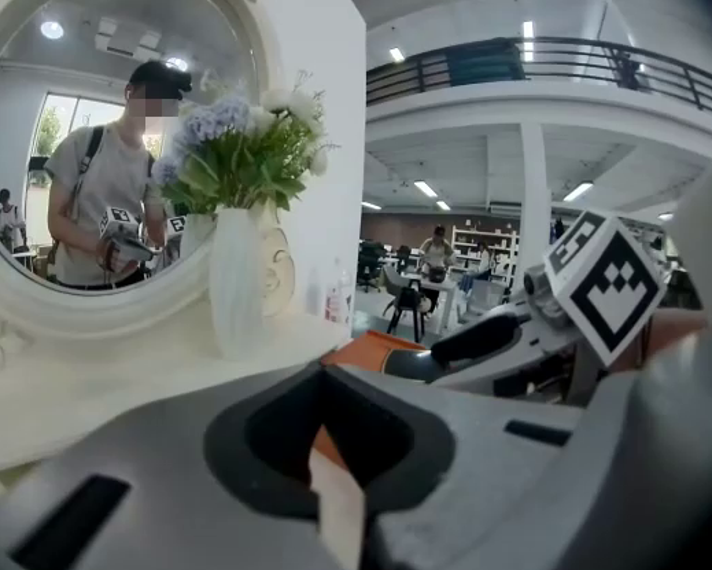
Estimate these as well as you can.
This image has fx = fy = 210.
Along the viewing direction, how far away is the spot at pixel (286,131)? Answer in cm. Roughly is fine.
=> 20
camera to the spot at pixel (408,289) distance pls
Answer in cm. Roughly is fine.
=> 194
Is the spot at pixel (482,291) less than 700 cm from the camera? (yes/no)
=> yes
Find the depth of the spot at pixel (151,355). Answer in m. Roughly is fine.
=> 0.20
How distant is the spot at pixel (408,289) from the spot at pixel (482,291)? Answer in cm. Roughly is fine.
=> 159
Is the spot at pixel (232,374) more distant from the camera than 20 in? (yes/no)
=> no
